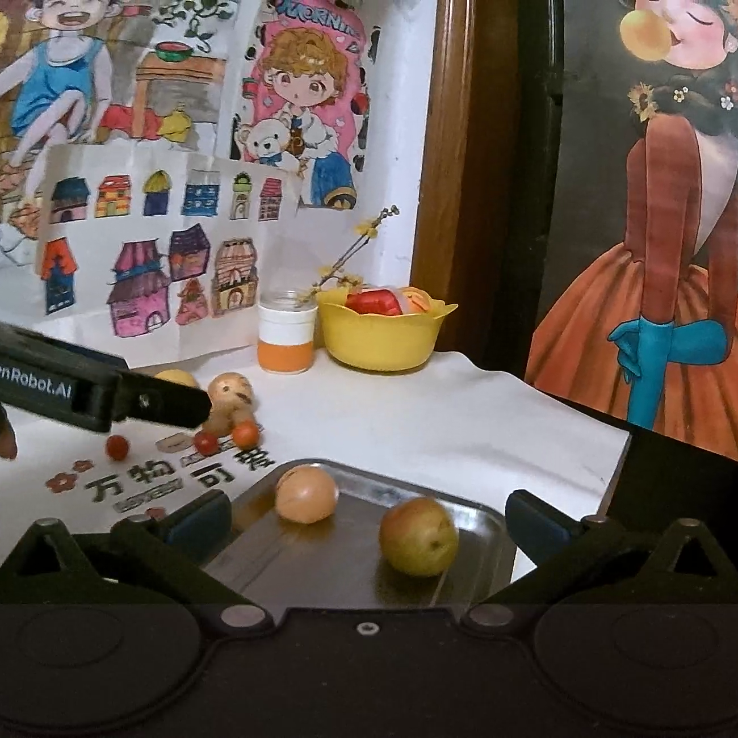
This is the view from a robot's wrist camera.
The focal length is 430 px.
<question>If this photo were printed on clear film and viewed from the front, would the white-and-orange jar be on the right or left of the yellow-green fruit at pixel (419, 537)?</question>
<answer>left</answer>
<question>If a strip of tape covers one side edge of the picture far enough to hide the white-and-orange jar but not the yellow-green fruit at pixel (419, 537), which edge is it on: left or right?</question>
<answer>left</answer>
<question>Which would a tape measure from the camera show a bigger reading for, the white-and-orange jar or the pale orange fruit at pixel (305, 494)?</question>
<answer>the white-and-orange jar</answer>
